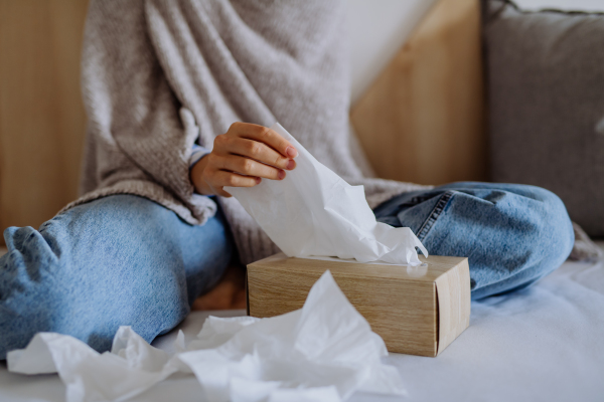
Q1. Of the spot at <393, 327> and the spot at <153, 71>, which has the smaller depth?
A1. spot at <393, 327>

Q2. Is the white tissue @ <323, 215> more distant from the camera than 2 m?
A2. no

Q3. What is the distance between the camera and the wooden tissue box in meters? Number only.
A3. 0.599

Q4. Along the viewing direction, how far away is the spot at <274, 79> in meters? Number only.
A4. 0.946

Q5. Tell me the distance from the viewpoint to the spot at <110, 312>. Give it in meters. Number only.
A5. 0.606

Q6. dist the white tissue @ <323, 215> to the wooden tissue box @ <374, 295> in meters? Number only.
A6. 0.099

